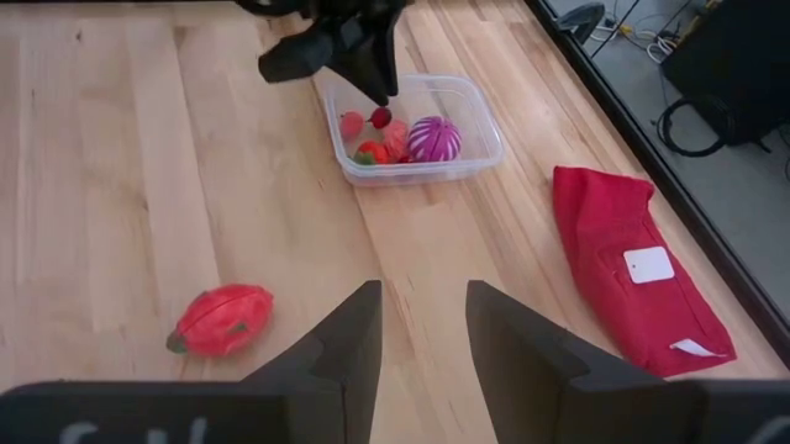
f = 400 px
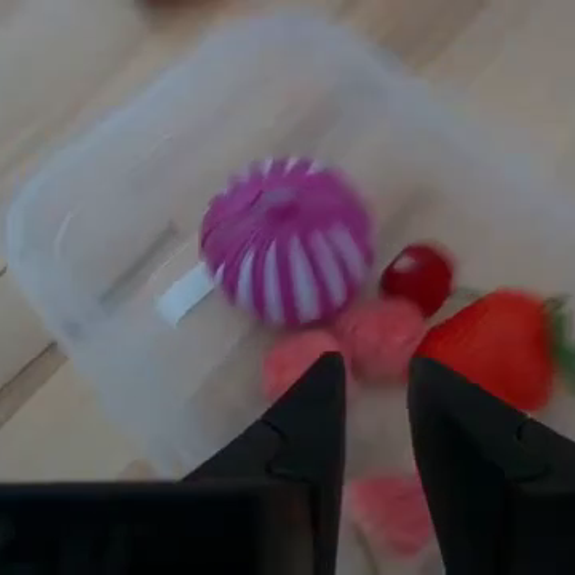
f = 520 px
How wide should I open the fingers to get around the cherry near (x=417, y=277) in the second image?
2 centimeters.
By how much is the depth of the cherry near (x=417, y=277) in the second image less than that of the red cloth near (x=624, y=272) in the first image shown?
25 centimeters.
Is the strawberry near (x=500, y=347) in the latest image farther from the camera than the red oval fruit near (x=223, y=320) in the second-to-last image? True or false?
False.
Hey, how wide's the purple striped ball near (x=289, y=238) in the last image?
5 centimeters.
